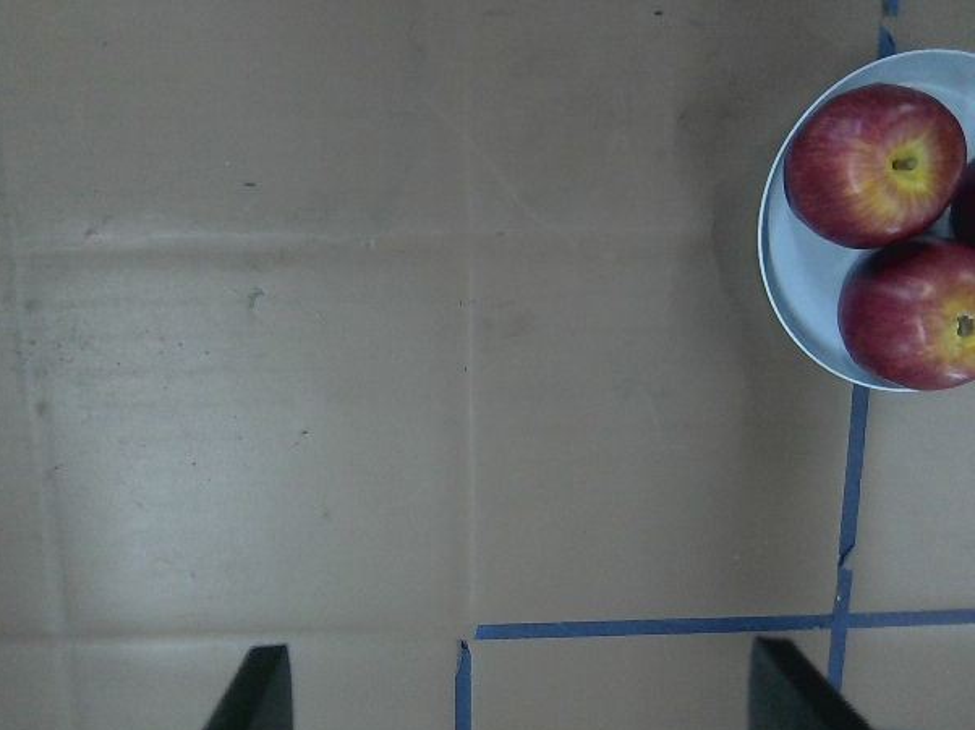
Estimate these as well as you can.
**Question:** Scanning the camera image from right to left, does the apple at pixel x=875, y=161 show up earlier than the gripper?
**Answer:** yes

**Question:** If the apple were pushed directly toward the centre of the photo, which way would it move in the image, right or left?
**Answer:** left

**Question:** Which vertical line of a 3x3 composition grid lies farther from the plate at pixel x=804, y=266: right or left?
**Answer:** left

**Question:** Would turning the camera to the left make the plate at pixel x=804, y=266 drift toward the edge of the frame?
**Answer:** yes

